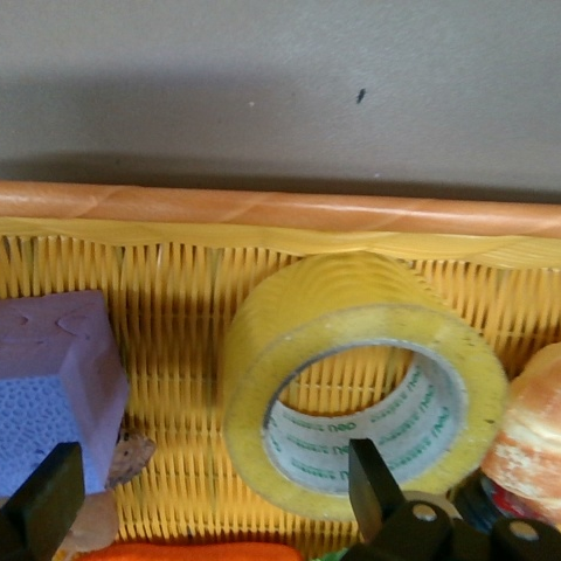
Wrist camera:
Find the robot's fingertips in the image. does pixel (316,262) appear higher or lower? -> higher
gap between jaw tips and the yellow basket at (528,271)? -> 159 mm
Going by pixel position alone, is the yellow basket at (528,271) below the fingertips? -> no
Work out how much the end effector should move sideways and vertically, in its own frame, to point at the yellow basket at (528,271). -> right 140 mm; up 59 mm
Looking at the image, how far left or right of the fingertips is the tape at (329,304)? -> right 40 mm
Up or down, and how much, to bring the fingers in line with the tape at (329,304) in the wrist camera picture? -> up 52 mm
